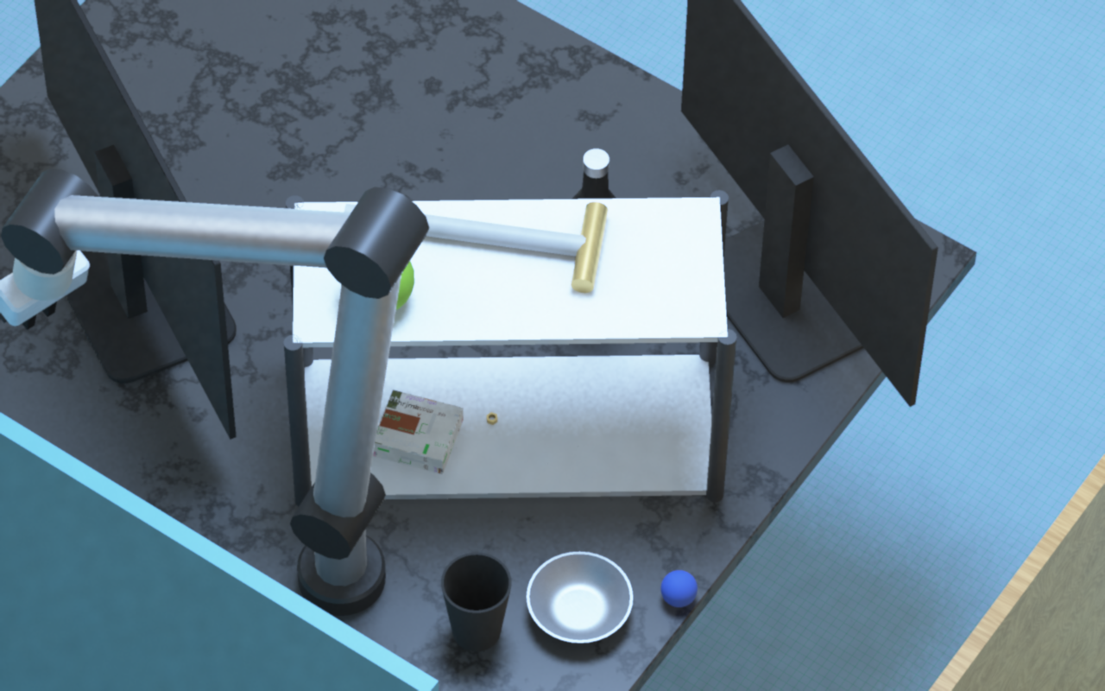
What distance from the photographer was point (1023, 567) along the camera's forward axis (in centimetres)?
472.6

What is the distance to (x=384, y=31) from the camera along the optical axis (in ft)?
17.946

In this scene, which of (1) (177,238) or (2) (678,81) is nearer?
(1) (177,238)

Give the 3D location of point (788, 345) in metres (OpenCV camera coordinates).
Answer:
(0.287, 0.001, 5.187)

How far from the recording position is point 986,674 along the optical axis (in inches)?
187.06

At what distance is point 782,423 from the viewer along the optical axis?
5134 mm

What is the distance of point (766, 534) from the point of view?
19.378 ft

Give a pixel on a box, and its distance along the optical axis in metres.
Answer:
(418, 431), 5.074 metres

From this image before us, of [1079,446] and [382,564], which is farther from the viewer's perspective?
[1079,446]

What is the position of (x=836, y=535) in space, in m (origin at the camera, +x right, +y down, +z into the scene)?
(0.393, 0.263, 5.906)

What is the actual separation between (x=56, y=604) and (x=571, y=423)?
74.8 centimetres

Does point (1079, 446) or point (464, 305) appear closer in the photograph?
point (464, 305)

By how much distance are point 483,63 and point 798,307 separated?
0.550 metres

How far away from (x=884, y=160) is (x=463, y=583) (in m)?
1.568

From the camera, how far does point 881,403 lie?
6.032m

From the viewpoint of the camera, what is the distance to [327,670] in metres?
4.359

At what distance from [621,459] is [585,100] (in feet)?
1.802

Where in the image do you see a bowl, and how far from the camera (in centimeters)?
(579,597), 498.8 centimeters

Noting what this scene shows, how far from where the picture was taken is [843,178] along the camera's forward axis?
4.920 meters
